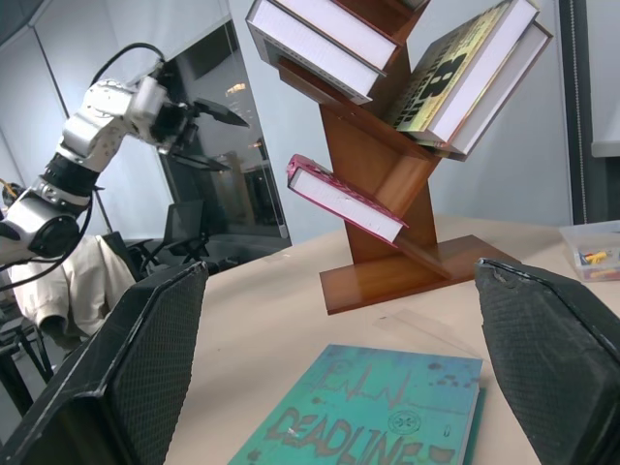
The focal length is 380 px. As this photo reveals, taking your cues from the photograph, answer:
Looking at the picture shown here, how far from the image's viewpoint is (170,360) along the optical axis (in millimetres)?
76

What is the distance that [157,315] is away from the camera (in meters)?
0.071

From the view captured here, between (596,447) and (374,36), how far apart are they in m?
0.428

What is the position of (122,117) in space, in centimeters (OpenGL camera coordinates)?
(-22.3, 14.3, -46.5)

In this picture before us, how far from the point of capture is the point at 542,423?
7.2cm

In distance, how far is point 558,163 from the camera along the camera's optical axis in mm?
843

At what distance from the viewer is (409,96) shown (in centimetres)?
54.1

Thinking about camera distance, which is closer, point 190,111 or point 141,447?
point 141,447

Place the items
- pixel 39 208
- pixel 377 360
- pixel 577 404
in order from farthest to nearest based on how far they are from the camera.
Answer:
pixel 39 208 → pixel 377 360 → pixel 577 404

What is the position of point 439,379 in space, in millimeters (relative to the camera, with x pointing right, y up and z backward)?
(113, -122, -320)

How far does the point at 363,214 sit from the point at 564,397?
41.1 centimetres

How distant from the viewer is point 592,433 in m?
0.061

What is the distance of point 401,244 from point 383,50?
0.248 metres

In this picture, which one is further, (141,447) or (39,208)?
(39,208)

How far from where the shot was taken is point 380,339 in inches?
18.07

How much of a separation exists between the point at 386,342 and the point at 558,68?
0.742m

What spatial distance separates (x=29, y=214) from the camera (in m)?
0.460

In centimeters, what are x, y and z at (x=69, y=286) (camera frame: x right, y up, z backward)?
(-86.6, -19.2, -139.7)

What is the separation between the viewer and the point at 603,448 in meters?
0.062

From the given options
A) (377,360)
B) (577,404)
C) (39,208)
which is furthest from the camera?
(39,208)

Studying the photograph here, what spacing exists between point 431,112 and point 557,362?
410 mm

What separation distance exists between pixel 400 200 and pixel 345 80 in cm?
19.2

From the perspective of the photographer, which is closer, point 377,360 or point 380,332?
point 377,360
